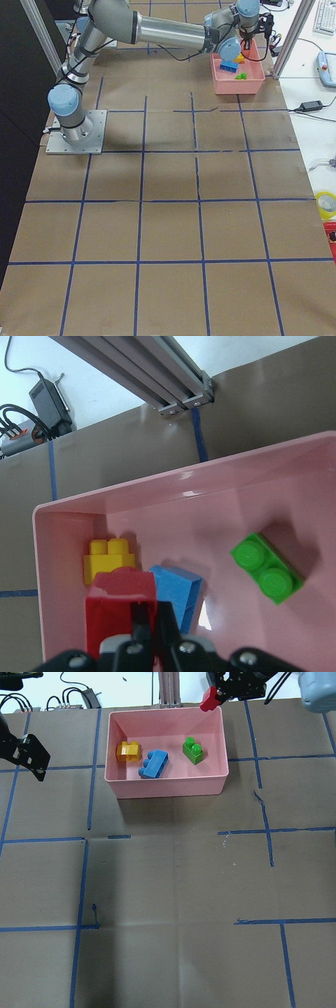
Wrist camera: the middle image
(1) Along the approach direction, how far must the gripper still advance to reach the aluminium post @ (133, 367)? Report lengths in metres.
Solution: 0.154 metres
